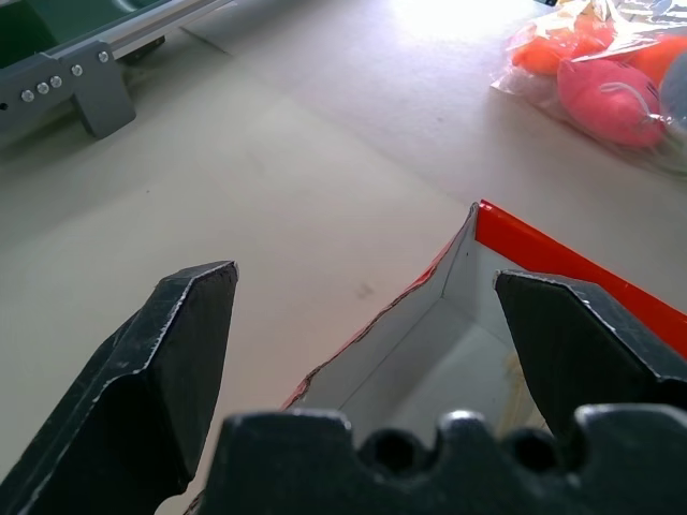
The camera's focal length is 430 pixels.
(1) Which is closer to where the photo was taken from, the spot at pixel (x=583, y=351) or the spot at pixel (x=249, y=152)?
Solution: The spot at pixel (x=583, y=351).
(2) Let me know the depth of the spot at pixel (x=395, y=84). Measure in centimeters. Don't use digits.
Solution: Forty centimetres.
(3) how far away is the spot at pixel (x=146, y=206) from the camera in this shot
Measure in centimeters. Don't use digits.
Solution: Twenty-nine centimetres.
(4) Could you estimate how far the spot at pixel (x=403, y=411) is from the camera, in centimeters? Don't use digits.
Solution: Twenty-two centimetres.
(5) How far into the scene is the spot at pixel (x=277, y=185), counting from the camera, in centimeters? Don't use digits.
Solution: Thirty-one centimetres.
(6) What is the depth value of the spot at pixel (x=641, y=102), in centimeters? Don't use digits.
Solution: Thirty-two centimetres.
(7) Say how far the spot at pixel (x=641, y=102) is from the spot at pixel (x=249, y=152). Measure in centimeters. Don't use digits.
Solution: Thirty centimetres.
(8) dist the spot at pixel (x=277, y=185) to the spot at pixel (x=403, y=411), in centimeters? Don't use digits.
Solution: Eighteen centimetres.
